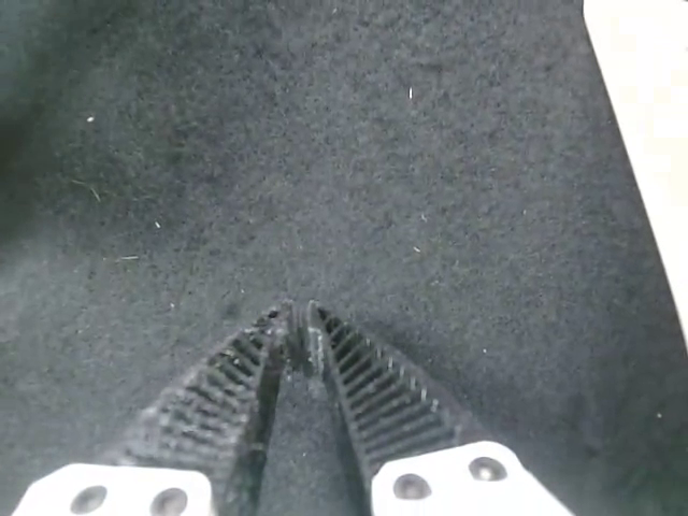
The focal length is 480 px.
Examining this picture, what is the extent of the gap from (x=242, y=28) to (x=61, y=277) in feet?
0.30

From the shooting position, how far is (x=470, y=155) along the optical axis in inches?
5.98

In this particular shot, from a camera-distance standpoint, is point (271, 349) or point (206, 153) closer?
point (271, 349)

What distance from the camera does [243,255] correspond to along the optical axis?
0.14 metres

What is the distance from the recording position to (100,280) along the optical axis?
0.14 meters

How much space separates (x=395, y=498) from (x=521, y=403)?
77mm

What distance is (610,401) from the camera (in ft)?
0.46

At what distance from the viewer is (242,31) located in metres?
0.15

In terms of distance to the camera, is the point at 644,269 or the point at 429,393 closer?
the point at 429,393

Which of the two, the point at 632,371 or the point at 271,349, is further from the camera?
the point at 632,371

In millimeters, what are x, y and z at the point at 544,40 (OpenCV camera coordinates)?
(62, -70, 157)

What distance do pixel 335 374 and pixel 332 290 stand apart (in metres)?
0.04

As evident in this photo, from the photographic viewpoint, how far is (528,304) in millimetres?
140

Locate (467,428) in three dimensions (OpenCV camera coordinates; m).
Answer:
(0.020, 0.030, 0.087)

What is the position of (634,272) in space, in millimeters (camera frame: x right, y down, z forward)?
(88, 4, 153)

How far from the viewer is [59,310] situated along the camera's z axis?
0.14m

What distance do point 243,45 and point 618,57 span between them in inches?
4.68

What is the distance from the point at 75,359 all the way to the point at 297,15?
0.12m

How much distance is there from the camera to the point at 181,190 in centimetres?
14.7

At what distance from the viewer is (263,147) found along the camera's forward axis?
14.7 cm
